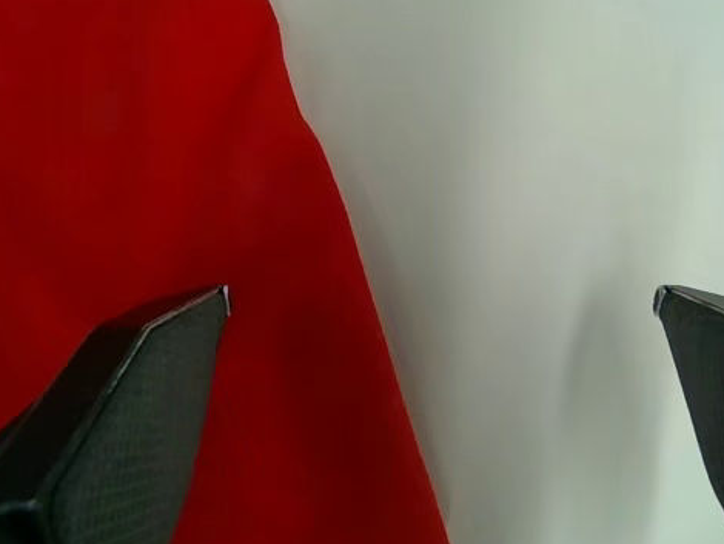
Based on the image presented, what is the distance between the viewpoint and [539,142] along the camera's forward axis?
4.78 inches

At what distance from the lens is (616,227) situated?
0.393 feet

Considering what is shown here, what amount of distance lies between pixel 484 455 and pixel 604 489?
0.078 ft

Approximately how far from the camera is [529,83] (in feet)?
0.401

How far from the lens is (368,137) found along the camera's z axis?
0.396 ft

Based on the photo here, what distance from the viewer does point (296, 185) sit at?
0.114m

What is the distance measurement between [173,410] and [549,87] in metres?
0.095

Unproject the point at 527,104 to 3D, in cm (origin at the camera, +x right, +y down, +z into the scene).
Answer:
(3.4, -3.5, 12.2)

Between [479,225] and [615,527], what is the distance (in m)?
0.063

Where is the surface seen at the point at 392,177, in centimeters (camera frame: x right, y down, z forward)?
(0.6, -1.9, 12.0)

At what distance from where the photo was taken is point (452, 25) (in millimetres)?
122

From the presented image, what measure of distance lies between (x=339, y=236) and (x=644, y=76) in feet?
0.246

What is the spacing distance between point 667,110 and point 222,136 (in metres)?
0.093

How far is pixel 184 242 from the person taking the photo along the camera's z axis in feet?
0.372

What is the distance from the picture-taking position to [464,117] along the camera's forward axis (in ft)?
0.397

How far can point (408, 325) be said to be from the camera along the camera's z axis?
0.116 m

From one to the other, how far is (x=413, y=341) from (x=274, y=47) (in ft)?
0.216

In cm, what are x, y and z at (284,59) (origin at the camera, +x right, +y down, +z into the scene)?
(-1.6, -4.4, 12.4)
